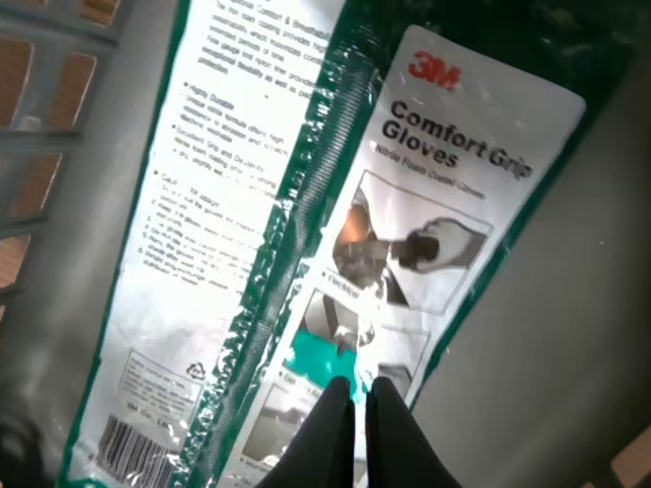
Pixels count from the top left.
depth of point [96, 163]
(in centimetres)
around 16.5 centimetres
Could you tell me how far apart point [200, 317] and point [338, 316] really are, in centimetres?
around 5.4 centimetres
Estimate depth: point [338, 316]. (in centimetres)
around 16.1 centimetres
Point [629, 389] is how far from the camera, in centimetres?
around 15.6 centimetres
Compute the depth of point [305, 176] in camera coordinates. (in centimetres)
around 15.3 centimetres
